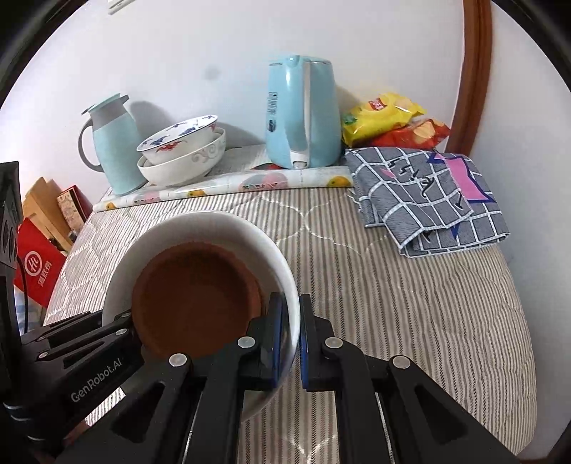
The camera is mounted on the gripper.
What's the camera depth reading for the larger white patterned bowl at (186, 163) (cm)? Estimated at 32.6 centimetres.
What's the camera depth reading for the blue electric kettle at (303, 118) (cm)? Estimated at 26.0 centimetres.
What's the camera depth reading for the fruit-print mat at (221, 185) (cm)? Estimated at 35.3 centimetres.
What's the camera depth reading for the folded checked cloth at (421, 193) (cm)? Estimated at 28.3 centimetres.
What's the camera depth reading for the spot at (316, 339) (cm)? Estimated at 8.2 centimetres.
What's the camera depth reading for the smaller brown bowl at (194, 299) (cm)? Estimated at 11.8 centimetres.
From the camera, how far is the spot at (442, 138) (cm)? Its depth is about 30.0 centimetres.
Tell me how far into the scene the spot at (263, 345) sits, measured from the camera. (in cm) It's roughly 7.8 centimetres from the lens.
